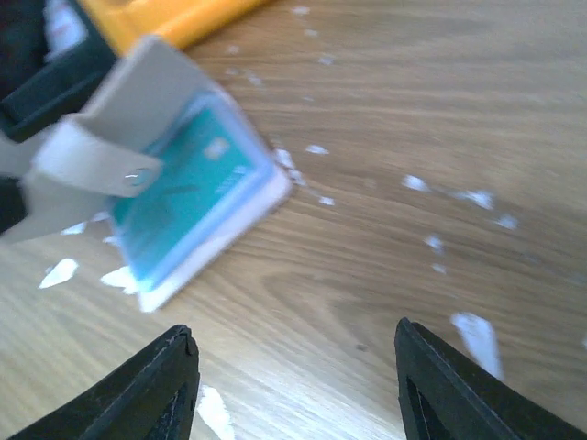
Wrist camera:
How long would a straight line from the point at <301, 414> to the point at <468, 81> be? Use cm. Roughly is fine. 15 cm
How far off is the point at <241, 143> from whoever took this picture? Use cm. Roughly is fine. 17 cm.
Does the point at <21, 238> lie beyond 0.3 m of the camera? no
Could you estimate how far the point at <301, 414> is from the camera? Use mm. 146 mm.
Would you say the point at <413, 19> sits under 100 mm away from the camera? no
